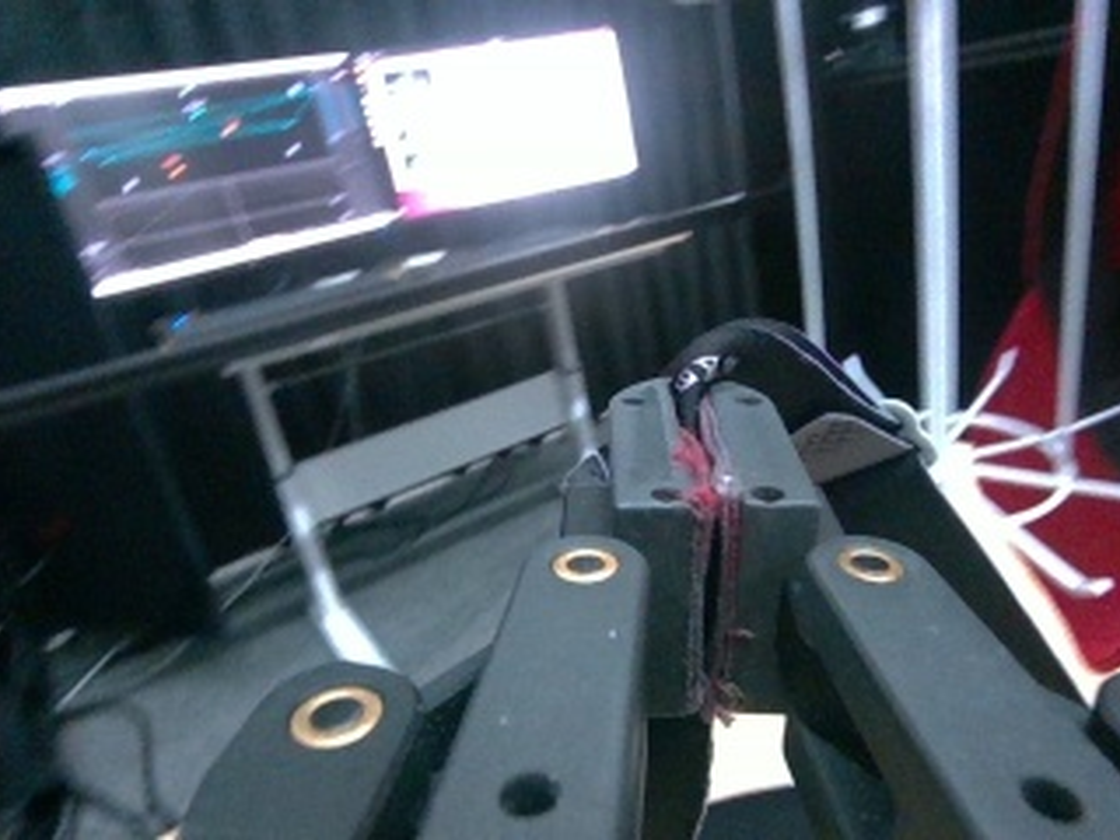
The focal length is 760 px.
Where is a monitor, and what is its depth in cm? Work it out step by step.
Location: (211, 166)
Opposite edges: (52, 193), (364, 126)
Apparent size = sqrt((364 - 52)^2 + (193 - 126)^2) = 319 px
Physical size: about 57.1 cm
Distance from the camera = focal length * physical size / apparent size = 760 * 57.1 / 319 = 136.0 cm
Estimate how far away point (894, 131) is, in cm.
151.7
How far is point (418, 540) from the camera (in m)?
2.099
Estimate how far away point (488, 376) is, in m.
2.303
